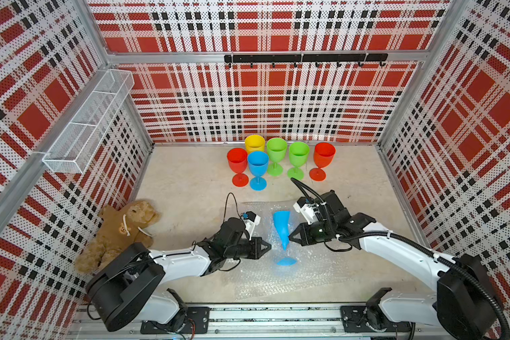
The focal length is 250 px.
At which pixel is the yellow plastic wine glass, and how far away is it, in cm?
(257, 142), 106.0 cm
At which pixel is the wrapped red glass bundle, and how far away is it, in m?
(237, 158), 0.963 m
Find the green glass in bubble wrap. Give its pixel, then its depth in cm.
(277, 145), 102.5 cm
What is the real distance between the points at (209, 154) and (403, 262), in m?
0.94
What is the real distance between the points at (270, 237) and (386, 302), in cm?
37.0
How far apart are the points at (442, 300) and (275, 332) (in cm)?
48.0
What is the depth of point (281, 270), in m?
0.82
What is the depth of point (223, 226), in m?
0.68
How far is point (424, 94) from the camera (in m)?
0.97
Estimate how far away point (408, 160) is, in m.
1.08
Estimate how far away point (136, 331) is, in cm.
73.7
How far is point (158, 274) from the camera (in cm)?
45.0
